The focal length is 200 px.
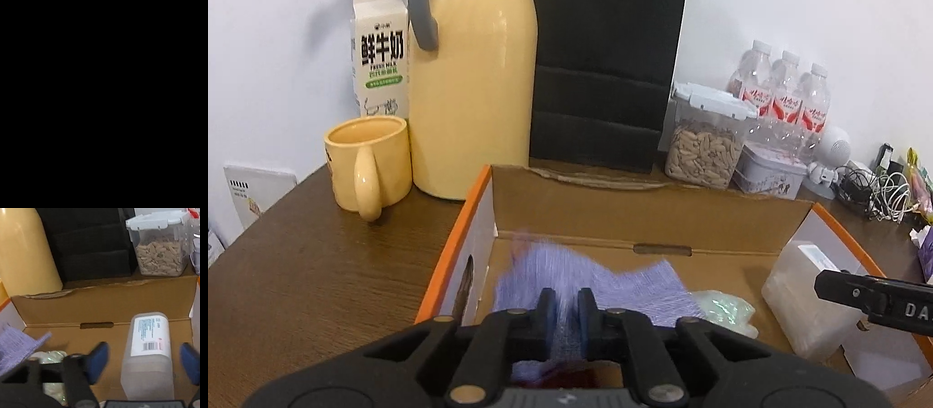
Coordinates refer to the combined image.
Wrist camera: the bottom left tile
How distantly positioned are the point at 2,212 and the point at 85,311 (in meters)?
0.278

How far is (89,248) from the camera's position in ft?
1.514

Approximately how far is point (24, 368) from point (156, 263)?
0.367 m

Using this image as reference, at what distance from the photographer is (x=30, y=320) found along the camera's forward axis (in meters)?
0.370

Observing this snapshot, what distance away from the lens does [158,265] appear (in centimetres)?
39.8

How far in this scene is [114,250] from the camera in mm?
438

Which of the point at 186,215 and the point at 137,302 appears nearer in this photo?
the point at 137,302

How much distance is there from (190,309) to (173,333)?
0.042m

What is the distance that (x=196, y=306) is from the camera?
9.18 inches

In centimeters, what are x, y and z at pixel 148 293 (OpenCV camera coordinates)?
(6.4, -2.0, 26.4)

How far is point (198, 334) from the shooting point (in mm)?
210

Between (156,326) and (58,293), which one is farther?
(58,293)

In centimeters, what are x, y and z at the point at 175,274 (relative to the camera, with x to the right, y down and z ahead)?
(15.6, -6.9, 39.2)

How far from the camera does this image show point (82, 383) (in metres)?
0.075

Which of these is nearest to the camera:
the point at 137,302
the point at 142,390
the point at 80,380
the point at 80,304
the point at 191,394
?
the point at 80,380

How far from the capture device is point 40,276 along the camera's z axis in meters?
0.431

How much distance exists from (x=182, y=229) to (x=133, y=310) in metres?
0.202
